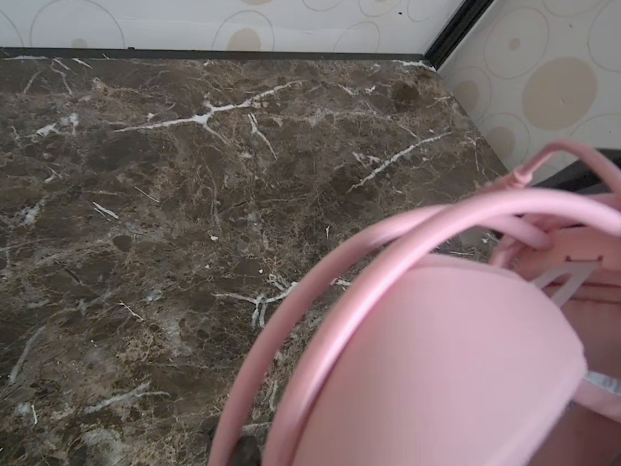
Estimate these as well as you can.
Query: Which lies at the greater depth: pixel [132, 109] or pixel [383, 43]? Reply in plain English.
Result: My answer is pixel [383, 43].
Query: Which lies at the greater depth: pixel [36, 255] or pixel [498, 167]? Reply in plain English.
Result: My answer is pixel [498, 167].
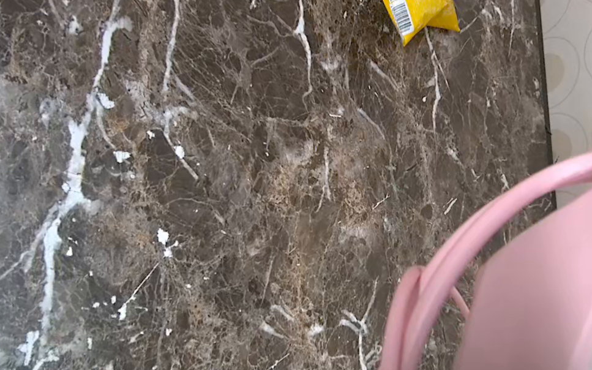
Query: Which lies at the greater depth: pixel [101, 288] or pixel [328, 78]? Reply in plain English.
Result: My answer is pixel [328, 78].
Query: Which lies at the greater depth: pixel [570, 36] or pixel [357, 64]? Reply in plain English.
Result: My answer is pixel [570, 36].
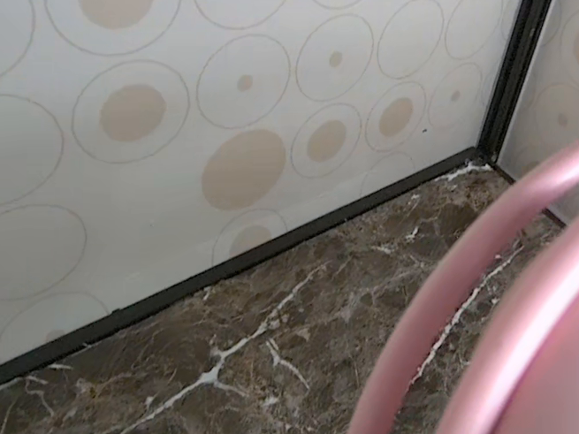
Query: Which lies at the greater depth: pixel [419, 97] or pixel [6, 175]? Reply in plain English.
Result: My answer is pixel [419, 97].
